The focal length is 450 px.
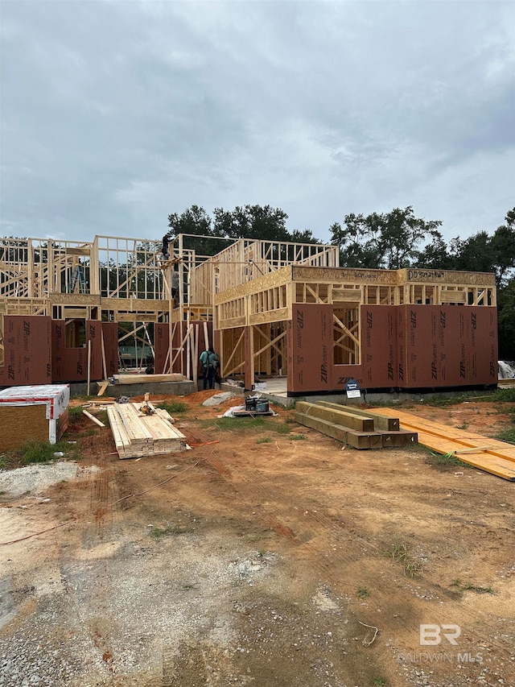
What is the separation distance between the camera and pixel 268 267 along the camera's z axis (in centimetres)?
1988

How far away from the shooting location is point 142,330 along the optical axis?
36.0m

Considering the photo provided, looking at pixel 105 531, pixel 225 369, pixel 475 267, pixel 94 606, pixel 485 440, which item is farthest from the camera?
pixel 475 267

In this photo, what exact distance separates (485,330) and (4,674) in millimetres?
16512

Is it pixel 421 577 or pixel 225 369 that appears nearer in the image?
pixel 421 577

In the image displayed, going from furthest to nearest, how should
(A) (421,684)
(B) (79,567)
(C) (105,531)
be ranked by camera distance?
(C) (105,531) > (B) (79,567) > (A) (421,684)

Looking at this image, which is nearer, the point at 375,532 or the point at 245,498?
the point at 375,532

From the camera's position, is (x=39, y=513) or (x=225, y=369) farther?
(x=225, y=369)

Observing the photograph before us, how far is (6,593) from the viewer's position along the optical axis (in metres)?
3.64

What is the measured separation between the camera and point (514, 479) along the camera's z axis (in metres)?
6.48

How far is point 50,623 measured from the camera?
3.21 m

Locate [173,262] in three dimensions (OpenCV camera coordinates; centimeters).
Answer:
(-363, -350, 1942)

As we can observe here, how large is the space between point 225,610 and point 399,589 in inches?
55.7

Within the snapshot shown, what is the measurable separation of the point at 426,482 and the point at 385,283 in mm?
9606

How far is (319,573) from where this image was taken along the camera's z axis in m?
3.89

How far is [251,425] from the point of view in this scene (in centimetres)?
1134

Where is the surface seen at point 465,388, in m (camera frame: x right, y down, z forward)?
(7.26, 1.57, 15.73)

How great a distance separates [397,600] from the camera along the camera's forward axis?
3.47 meters

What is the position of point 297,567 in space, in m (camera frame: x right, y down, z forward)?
(0.35, 1.99, 4.01)

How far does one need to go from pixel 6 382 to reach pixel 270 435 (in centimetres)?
1282

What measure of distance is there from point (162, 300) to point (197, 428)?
13.9m

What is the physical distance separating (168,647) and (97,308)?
1921 centimetres

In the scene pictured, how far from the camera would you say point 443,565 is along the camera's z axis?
4039 millimetres
